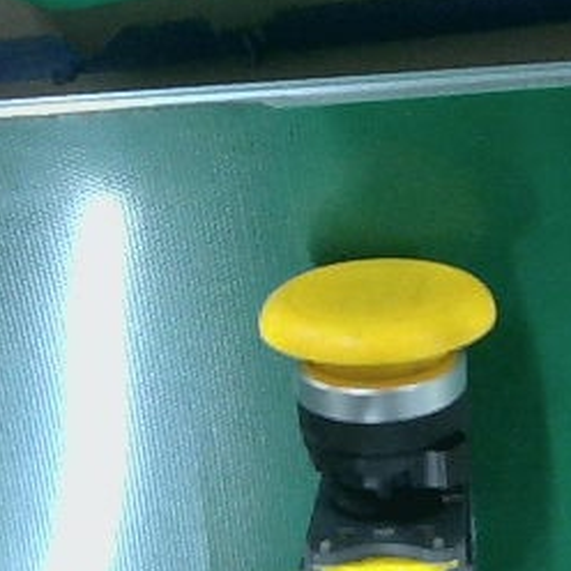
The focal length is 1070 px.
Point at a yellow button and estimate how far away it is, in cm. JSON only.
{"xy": [360, 318], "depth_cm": 17.3}
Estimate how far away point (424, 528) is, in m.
0.18
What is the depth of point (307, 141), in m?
0.19
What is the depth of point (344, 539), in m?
0.18
